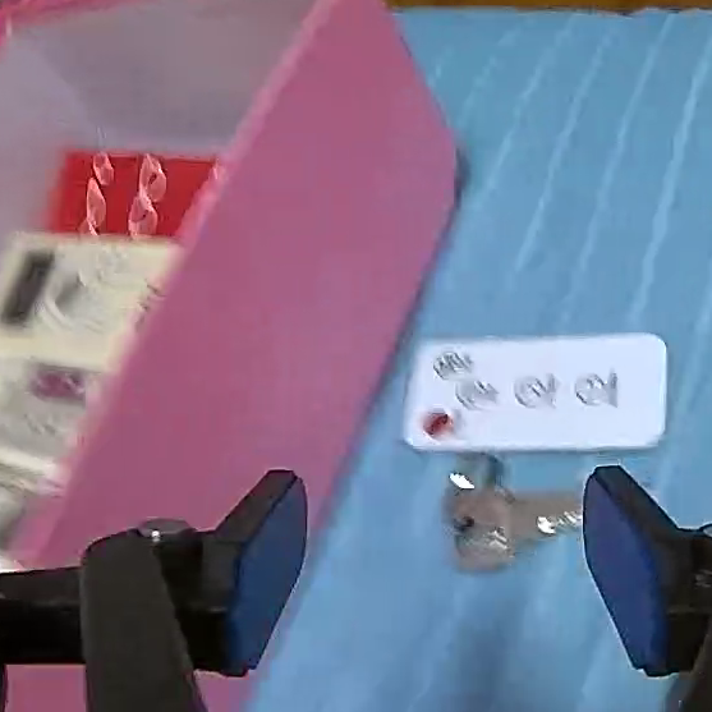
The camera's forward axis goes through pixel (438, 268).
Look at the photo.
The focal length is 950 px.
- Give the position of the small key in the camera frame (x right, y up, z backward), in cm.
= (1.8, -7.0, -26.9)
- In the camera's frame, with x right, y up, z backward, what is the (x, y, z) position of the flat white remote in cm?
= (3.1, -3.4, -29.1)
